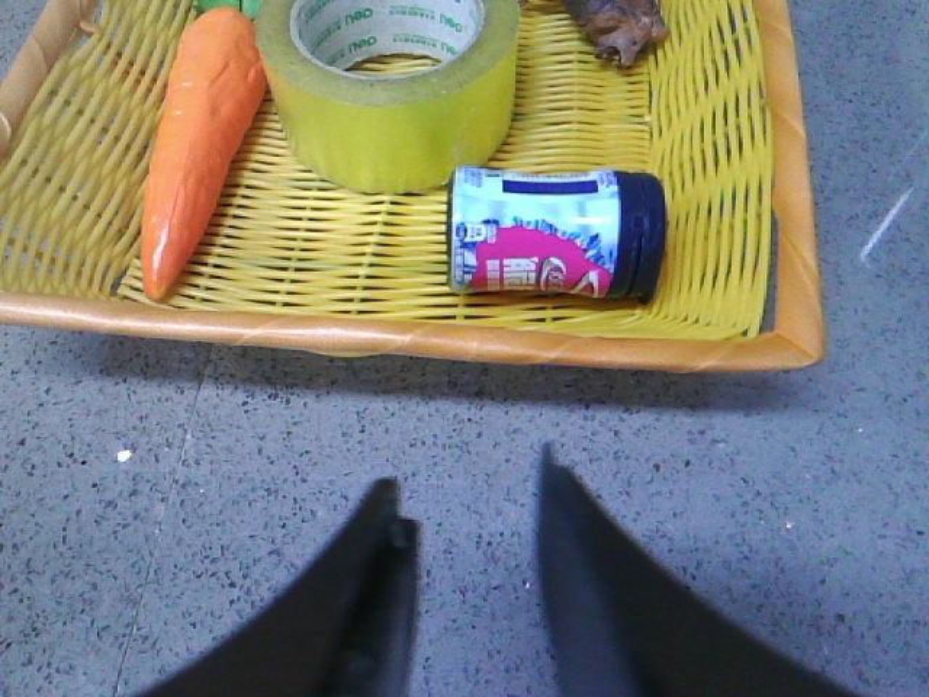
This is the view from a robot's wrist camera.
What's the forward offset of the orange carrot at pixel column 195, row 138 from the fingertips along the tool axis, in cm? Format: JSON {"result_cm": 20.8}
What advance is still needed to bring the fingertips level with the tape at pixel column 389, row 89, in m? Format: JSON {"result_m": 0.197}
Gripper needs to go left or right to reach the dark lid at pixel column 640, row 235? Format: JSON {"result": "right"}
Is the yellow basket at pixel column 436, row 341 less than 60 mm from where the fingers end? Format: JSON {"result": false}
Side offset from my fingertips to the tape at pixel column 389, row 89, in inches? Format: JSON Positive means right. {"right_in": -1.3}
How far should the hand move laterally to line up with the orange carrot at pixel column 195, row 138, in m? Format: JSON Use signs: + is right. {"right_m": -0.114}
